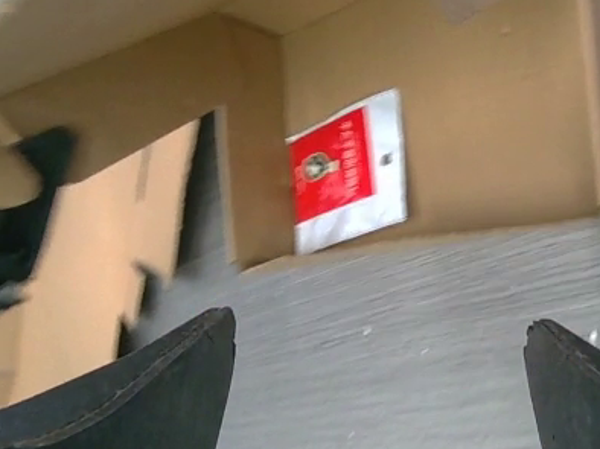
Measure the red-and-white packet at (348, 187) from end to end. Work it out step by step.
True size ≈ 9.2 cm
Endpoints: (342, 109), (353, 238)
Size in pixels = √((353 − 342)² + (238 − 109)²) = 129 px
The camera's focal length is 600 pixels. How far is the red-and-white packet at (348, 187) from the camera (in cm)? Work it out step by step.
Distance from the camera = focal length × true size / size in pixels = 600 × 9.2 / 129 = 42.8 cm
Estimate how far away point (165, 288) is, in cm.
56.5
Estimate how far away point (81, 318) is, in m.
0.668
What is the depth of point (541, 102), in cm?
33.2
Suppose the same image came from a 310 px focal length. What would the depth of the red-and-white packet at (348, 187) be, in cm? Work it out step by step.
Distance from the camera = focal length × true size / size in pixels = 310 × 9.2 / 129 = 22.1 cm
